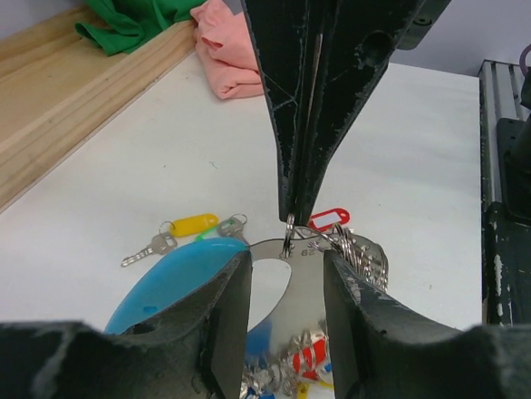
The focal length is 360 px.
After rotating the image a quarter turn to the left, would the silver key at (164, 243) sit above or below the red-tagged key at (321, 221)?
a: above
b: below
b

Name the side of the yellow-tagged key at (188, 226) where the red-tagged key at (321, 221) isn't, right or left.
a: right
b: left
b

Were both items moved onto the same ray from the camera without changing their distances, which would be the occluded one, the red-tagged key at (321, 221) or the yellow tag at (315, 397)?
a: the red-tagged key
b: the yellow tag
a

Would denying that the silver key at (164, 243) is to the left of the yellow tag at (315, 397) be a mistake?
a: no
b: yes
b

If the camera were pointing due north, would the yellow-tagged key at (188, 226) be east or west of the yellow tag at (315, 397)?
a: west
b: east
a

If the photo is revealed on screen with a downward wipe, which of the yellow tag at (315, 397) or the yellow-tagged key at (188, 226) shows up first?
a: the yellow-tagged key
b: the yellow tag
a

